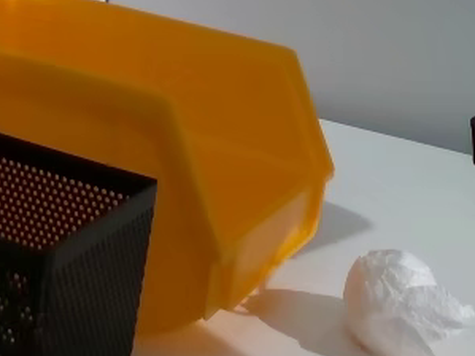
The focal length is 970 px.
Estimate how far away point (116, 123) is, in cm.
40.8
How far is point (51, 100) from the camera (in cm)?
41.9
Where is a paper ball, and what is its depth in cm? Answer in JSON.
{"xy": [404, 307], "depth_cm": 44.5}
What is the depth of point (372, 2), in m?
0.83
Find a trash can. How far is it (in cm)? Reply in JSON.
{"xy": [121, 105], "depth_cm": 40.4}
